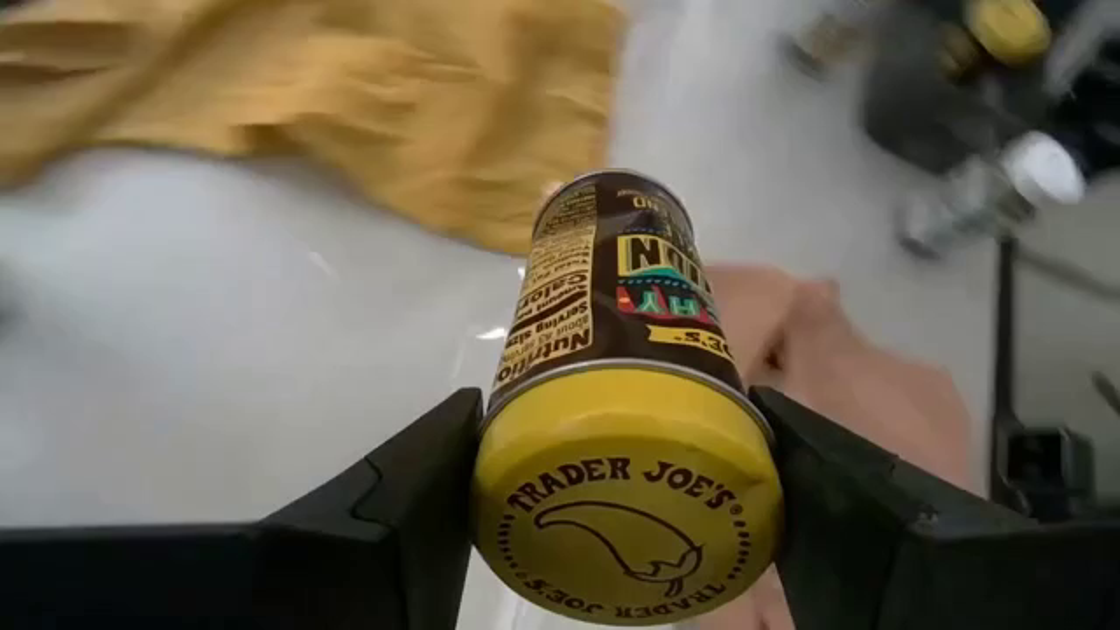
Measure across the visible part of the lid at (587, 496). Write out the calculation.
Physical span ≈ 4.3 cm
Edge pixels: (475, 496), (779, 496)
Span in pixels = 779 − 475 = 304 px
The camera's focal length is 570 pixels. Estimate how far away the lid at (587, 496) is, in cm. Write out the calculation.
Depth = focal length × physical span ÷ span in pixels = 570 × 4.3 ÷ 304 = 8.1 cm
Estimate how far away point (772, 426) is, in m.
0.09
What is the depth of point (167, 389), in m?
0.31
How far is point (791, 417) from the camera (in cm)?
9.0
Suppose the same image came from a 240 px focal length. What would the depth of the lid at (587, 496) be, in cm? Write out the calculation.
Depth = focal length × physical span ÷ span in pixels = 240 × 4.3 ÷ 304 = 3.4 cm
